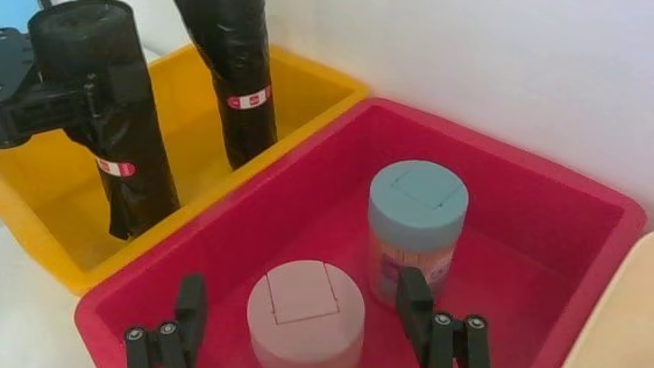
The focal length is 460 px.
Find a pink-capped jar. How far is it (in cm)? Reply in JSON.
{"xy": [304, 323], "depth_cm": 18.1}
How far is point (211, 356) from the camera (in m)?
0.266
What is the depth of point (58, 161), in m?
0.363
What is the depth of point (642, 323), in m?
0.246
